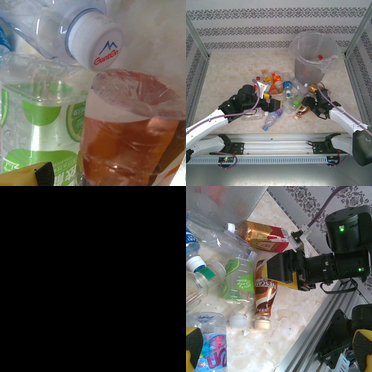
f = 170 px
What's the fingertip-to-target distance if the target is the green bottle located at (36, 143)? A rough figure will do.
5 cm
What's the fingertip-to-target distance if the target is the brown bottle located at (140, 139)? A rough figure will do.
4 cm
